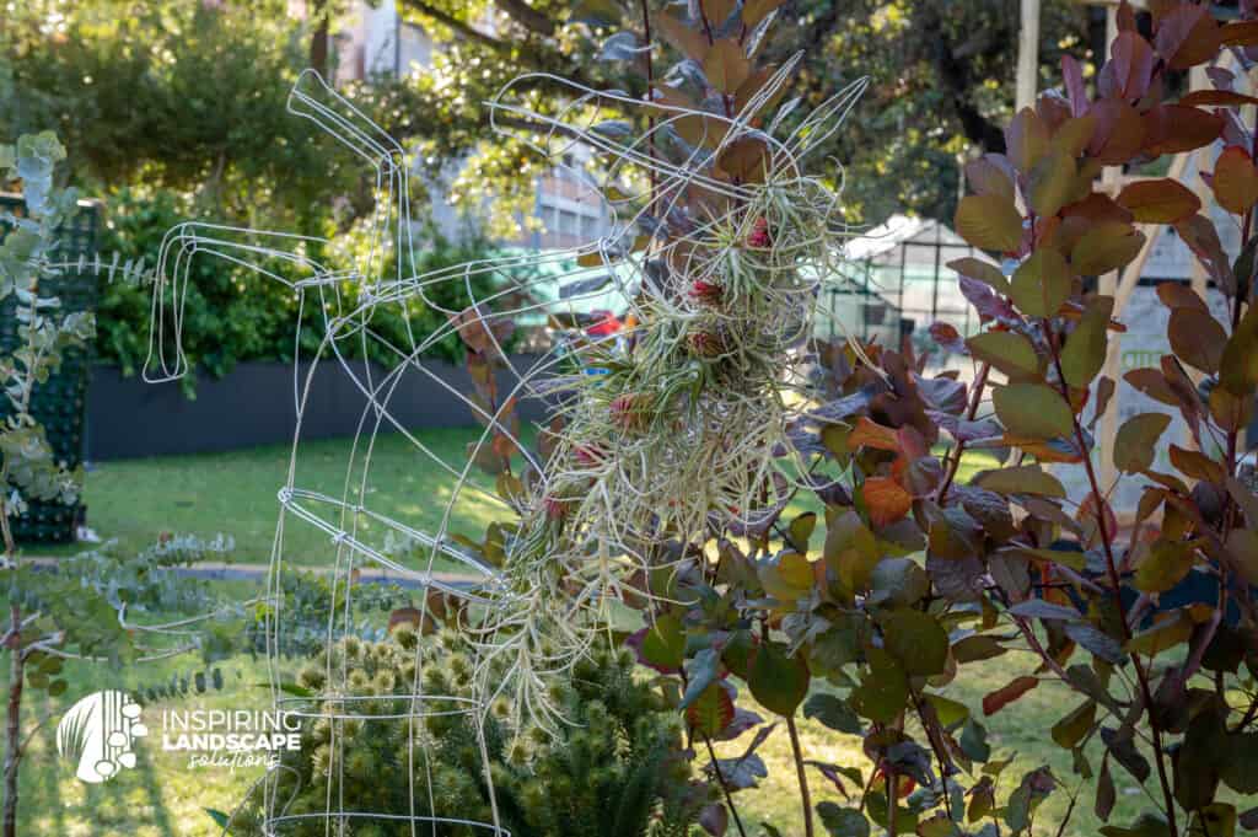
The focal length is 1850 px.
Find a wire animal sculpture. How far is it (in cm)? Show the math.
Location: (605, 396)
Opposite edges: (264, 830), (793, 62)
Apparent size = sqrt((793 - 264)**2 + (830 - 62)**2) = 933 px
True size ~ 102.0 cm
Depth = focal length * true size / apparent size = 1850 * 102.0 / 933 = 202.3 cm
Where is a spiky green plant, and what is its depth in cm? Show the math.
Location: (444, 752)
Opposite edges: (290, 752), (686, 765)
Apparent size = sqrt((686 - 290)**2 + (765 - 752)**2) = 396 px
True size ~ 50.2 cm
Depth = focal length * true size / apparent size = 1850 * 50.2 / 396 = 234.5 cm
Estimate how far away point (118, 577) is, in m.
2.427
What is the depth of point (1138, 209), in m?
2.077
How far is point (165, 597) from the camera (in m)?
2.448
